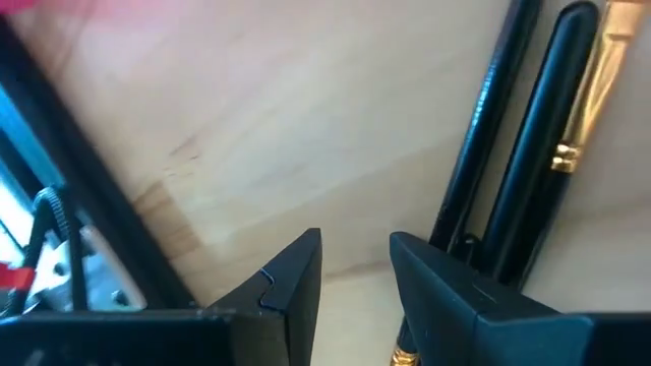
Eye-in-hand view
Q: Measure the sideways offset of the gold ferrule located at (627, 16) from the jaws. Give it in millimetres.
A: right 48
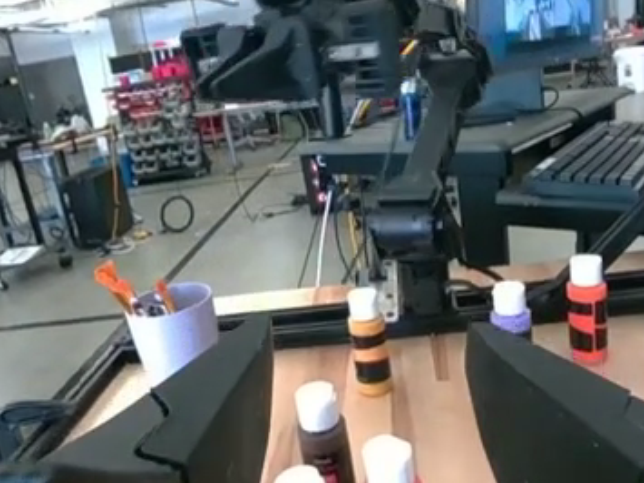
Q: Measure the sideways offset of the brown bottle located at (325, 453) from the jaws. Give it in millimetres.
A: left 6
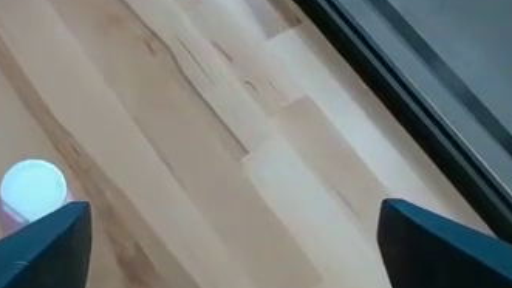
Q: Measure the sideways offset of the white cap located at (33, 185) from the jaws. Give it in millimetres.
A: left 80
